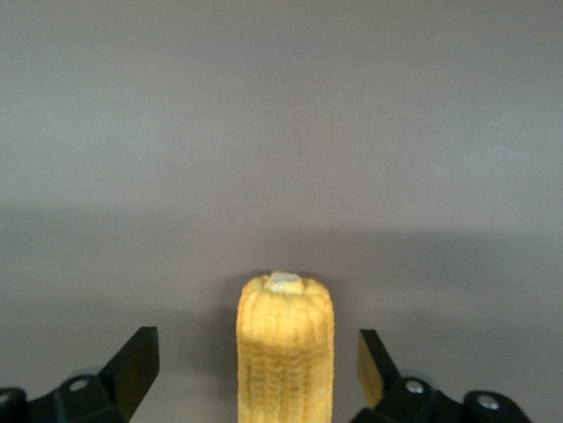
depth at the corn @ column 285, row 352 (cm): 16.4
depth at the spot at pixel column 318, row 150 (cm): 19.2
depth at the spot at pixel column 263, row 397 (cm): 16.7
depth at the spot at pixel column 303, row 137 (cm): 19.2
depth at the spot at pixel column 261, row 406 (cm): 16.8
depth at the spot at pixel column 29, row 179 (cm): 19.5
